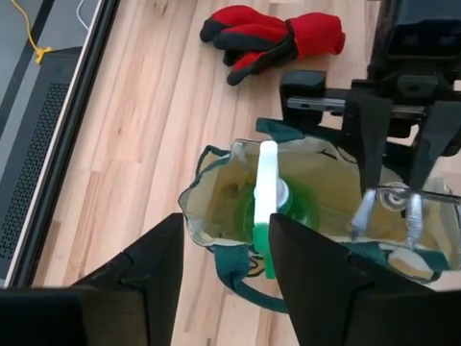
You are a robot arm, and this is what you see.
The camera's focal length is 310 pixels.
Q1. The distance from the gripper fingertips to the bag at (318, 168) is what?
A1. Something like 166 millimeters.

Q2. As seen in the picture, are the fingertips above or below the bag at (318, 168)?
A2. In the picture, the fingertips are below the bag at (318, 168).

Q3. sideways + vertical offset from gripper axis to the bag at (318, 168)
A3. It's 84 millimeters right and 24 millimeters down.

